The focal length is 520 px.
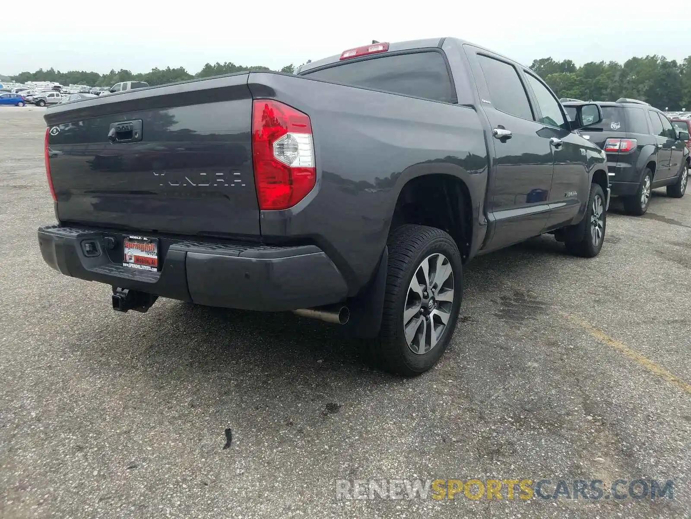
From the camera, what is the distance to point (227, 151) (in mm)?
2141

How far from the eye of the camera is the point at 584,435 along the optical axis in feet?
7.74

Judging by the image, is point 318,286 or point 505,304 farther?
point 505,304

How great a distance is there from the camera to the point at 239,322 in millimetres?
3525

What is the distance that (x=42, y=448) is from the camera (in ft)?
7.22

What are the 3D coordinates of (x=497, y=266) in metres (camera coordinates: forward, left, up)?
(5.19, -1.51, -0.07)

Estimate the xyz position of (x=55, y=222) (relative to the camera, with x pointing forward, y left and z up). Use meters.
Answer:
(6.62, 3.69, 0.47)

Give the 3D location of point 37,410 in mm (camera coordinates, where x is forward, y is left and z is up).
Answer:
(2486, 1468, -718)

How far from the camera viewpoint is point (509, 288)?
4480 millimetres

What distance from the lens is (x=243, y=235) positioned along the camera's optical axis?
2.19 metres

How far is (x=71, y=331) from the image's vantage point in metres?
3.41

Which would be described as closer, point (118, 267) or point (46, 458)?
point (46, 458)

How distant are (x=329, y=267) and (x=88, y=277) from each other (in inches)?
51.2

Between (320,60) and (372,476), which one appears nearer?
(372,476)

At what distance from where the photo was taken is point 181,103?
228cm

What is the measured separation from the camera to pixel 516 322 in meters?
3.71

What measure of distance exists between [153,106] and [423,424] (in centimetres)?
191

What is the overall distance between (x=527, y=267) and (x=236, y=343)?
3.17 meters

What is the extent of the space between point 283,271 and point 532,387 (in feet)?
5.11

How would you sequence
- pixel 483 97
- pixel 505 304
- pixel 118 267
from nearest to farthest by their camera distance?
pixel 118 267, pixel 483 97, pixel 505 304

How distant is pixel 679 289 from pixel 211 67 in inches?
3247

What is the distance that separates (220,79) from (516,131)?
228 cm

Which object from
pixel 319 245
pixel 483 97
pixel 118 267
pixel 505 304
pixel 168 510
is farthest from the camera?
pixel 505 304
